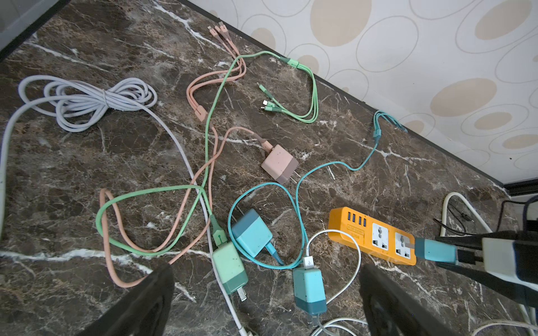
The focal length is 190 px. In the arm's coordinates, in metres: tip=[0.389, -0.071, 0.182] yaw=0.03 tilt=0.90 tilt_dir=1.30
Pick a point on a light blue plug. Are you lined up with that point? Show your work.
Light blue plug: pixel (435, 250)
Where the gripper would land, going straight down: (223, 261)
Offset right in the picture ≈ 0.293 m
Offset up in the picture ≈ 0.008 m
Picture right, in the arm's axes = (cos(yaw), sin(yaw)) = (cos(0.03), sin(0.03)) = (1.000, 0.030)
Picture up, in the arm's axes = (-sin(yaw), cos(yaw)) = (-0.030, 1.000)
Move = offset right × picture right + offset up × picture up = 0.293 × (1.000, 0.030) + 0.008 × (-0.030, 1.000) = (0.293, 0.017) m
Goal = tip + move = (0.389, -0.071) + (0.293, 0.017) = (0.682, -0.054) m
Length of the move = √(0.293² + 0.017²) = 0.293 m
Lined up (within 0.02 m)? 0.293 ≥ 0.02, so no
